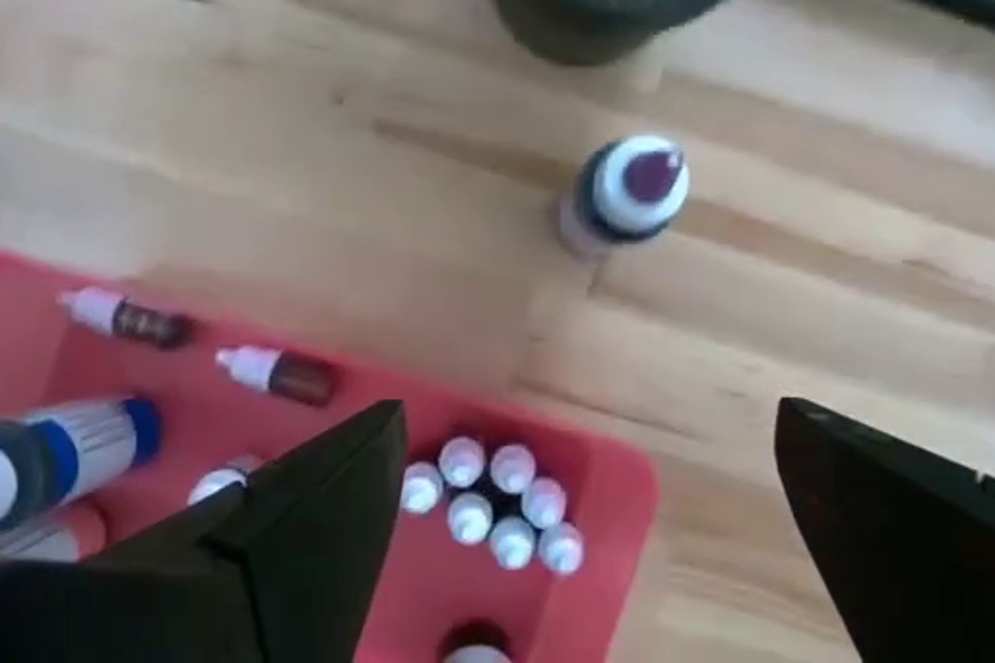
Q: What two moves in the plane perpendicular to the gripper's axis would put the TCP in line with the purple bottle @ (x=621, y=204)? Reply in plain English.
A: The sideways and vertical offset from the gripper's axis to the purple bottle @ (x=621, y=204) is 1.4 centimeters to the right and 2.0 centimeters up.
Q: Estimate the straight-line distance from the gripper tips to the blue-capped bottle @ (x=6, y=470). Reply in plain English.
A: Measured from the fingertips, the blue-capped bottle @ (x=6, y=470) is 18.4 centimeters away.
Q: How far does the hand need to go straight ahead to be even with the purple bottle @ (x=621, y=204)? Reply in plain English.
A: Counting only the direction the gripper points, the purple bottle @ (x=621, y=204) is ahead of the jaw tips by 9.7 centimeters.
